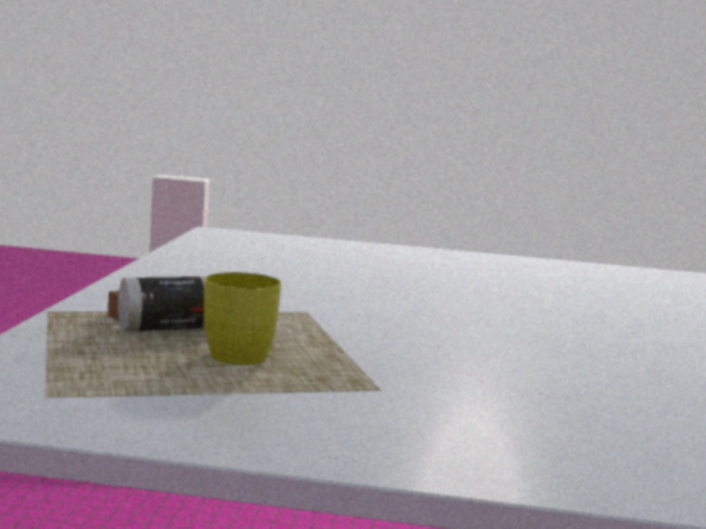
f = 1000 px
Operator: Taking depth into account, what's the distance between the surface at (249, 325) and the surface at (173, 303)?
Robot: 14.7 cm
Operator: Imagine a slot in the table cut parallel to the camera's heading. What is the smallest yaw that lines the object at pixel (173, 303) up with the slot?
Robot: 65 degrees
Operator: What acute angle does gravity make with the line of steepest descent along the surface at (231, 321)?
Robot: 5 degrees
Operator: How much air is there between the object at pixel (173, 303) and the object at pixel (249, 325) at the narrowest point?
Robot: 5.3 cm
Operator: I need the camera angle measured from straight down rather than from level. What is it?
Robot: 79 degrees
